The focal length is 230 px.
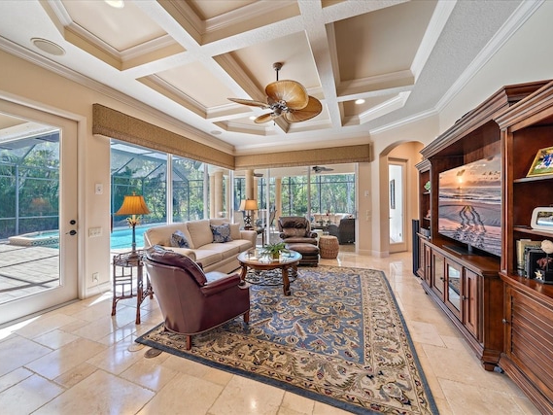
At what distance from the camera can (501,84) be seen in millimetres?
2394

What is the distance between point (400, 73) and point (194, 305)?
3894 mm

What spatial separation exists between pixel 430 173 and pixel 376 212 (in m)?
2.27

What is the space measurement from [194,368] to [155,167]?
3878 millimetres

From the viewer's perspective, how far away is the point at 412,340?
87.5 inches

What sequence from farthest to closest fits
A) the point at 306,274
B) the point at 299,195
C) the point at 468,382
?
the point at 299,195 → the point at 306,274 → the point at 468,382

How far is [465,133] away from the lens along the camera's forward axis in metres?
2.25

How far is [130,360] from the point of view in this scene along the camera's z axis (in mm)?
1937

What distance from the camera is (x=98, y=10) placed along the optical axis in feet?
7.11

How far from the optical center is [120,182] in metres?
4.13

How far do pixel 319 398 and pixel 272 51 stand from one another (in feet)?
11.0

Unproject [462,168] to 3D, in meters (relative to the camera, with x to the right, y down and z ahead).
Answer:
(2.09, -0.44, 2.66)

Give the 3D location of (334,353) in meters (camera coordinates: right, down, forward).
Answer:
(0.50, 1.26, 2.03)

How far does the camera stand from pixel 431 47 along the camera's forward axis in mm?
2544

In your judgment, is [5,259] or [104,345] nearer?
[104,345]

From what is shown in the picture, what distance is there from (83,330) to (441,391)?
3.18m

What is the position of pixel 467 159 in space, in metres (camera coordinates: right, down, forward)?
(2.45, -0.61, 3.02)

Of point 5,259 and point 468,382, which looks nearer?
point 468,382

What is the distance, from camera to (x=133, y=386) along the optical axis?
5.46 feet

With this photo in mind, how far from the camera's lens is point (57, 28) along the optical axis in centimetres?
222

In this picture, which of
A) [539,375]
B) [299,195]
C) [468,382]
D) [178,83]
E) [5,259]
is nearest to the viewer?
[539,375]

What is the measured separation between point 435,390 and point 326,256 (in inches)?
145
